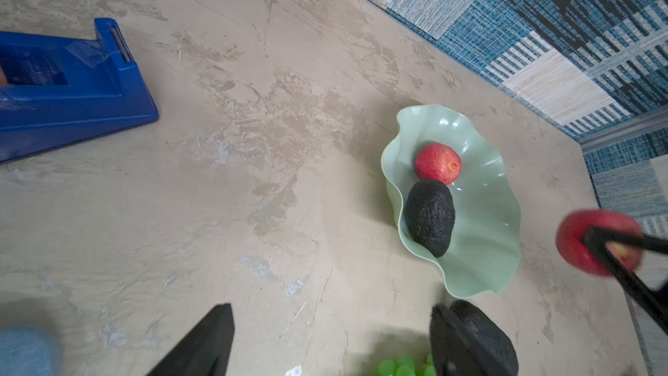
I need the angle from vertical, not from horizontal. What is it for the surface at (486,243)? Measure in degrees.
30 degrees
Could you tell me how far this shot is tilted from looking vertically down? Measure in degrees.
33 degrees
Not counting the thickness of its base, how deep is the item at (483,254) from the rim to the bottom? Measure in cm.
5.9 centimetres
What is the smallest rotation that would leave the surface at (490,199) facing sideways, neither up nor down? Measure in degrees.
32 degrees
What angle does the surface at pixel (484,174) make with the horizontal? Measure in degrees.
58 degrees
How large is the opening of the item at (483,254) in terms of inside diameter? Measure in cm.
21.1 centimetres
